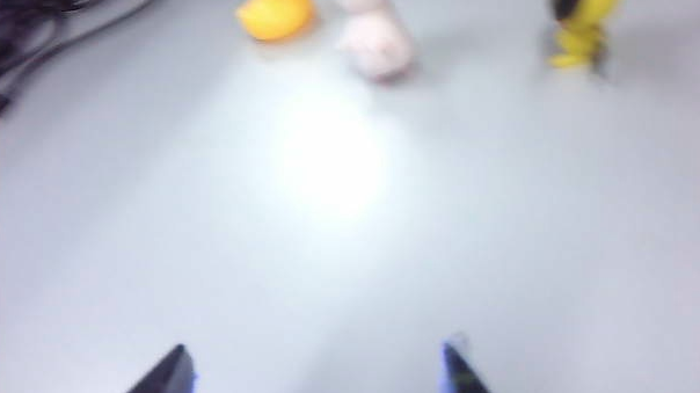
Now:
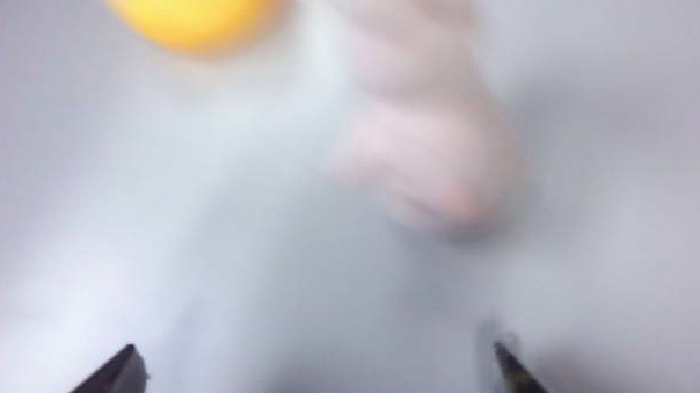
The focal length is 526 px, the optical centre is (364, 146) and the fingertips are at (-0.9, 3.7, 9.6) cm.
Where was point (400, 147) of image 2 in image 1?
[364, 32]
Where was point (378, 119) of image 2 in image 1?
[356, 23]
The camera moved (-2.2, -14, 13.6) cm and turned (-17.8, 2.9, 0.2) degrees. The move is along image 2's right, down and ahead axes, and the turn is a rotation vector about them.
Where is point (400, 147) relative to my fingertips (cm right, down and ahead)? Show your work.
Same point in image 1: (364, 32)
Lens distortion: small
Corrected for the turn = (364, 32) rotated by (17.8, -2.9, -0.2) degrees = (335, -158)
Disparity in y = -158 - 147 = -305 px
Pixels from centre = -158 - 146 = -304 px
Depth = (focal length * move down - pixels from centre * move ahead) / disparity = (526 * (-14) - (-304) * 13.6) / (-305) = (-7364 - (-4134.4)) / (-305) = -3229.6 / (-305) = 10.6 cm
Right of the camera = (x - centre x) * depth / focal length = (400 - 364) * 10.6 / 526 = 0.7 cm
Down from the camera = (y - centre y) * depth / focal length = (147 - 146) * 10.6 / 526 = 0.0 cm
From the fingertips = (right, down, depth) - fingertips = (0.7, 0.0, 10.6) - (-0.9, 3.7, 9.6) = (1.6, -3.7, 1.0) cm
If I closed now, would that point be between the fingertips? no
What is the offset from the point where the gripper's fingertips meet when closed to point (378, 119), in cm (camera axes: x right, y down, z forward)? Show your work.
Same point in image 1: (356, 23)
Lens distortion: small
Corrected for the turn = (356, 23) rotated by (17.8, -2.9, -0.2) degrees = (325, -170)
Disparity in y = -170 - 119 = -289 px
Pixels from centre = -170 - 146 = -316 px
Depth = (focal length * move down - pixels from centre * move ahead) / disparity = (526 * (-14) - (-316) * 13.6) / (-289) = (-7364 - (-4297.6)) / (-289) = -3066.4 / (-289) = 10.6 cm
Right of the camera = (x - centre x) * depth / focal length = (378 - 364) * 10.6 / 526 = 0.3 cm
Down from the camera = (y - centre y) * depth / focal length = (119 - 146) * 10.6 / 526 = -0.5 cm
From the fingertips = (right, down, depth) - fingertips = (0.3, -0.5, 10.6) - (-0.9, 3.7, 9.6) = (1.2, -4.2, 1.0) cm
If I closed now, would that point be between the fingertips? no
